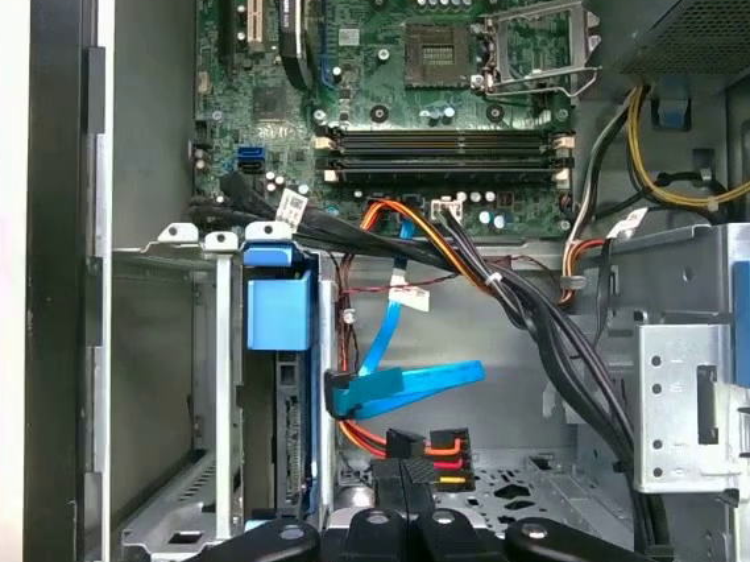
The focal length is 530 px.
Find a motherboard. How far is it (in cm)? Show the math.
Position in the image: (360, 81)
Edge pixels: (197, 100), (571, 100)
Size in the image = 571 − 197 = 374 px
Actual size ≈ 24.2 cm
Depth = focal length × actual size / size in the image = 530 × 24.2 / 374 = 34.3 cm
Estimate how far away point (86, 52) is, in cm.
18.5
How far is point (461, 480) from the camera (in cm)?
19.9
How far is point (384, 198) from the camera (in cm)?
31.3
